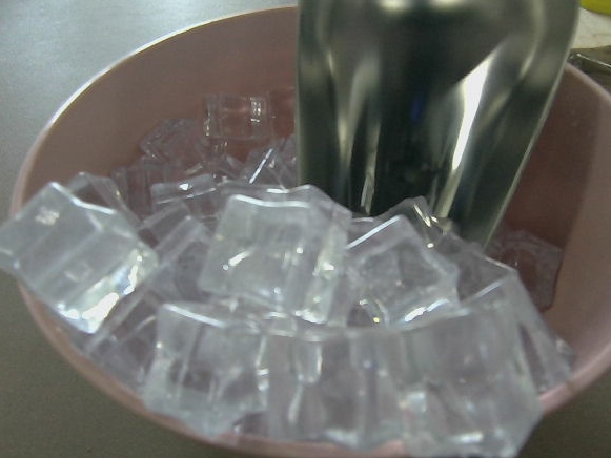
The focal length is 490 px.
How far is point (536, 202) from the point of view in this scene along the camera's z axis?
8.34 inches

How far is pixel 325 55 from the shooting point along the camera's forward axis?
7.29 inches

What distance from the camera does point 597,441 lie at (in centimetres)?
19.0

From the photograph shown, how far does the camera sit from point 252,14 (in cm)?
22.7

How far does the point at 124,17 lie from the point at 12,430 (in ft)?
1.185

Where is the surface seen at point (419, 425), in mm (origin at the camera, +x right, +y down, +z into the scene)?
(26, 45, 110)

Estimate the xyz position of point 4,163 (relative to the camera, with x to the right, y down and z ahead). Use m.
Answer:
(-0.191, -0.042, 0.314)

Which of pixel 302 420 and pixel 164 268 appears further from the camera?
pixel 164 268

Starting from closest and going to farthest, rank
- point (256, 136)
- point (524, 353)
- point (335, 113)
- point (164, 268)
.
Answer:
point (524, 353)
point (164, 268)
point (335, 113)
point (256, 136)

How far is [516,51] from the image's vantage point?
0.166 m

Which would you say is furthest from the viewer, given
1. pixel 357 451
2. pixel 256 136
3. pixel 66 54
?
pixel 66 54

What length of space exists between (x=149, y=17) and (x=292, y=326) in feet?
1.255

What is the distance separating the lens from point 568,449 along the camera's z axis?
0.189m

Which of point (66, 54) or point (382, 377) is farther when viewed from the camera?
point (66, 54)

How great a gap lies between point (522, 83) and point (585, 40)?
0.786 feet

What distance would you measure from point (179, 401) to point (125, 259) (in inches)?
2.09

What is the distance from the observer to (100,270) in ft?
0.473

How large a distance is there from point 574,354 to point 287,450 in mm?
81

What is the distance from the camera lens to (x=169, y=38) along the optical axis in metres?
0.215

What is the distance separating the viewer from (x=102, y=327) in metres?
0.136

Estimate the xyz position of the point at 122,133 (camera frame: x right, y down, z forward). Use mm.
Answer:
(-77, -40, 208)

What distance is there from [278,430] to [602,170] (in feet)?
0.507

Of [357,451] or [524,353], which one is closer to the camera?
[357,451]
